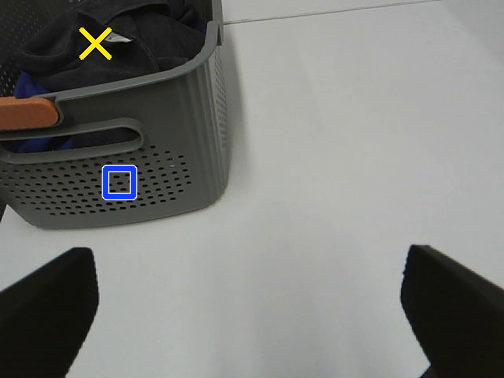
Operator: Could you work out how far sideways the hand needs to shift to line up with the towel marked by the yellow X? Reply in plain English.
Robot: About 0.167 m to the left.
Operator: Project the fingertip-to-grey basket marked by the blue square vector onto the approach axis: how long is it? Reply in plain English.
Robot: Around 0.243 m forward.
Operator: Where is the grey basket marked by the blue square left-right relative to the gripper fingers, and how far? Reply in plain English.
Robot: Just about 0.121 m to the left.
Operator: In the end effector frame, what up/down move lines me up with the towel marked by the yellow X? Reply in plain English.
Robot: Shift 0.051 m up to line up.
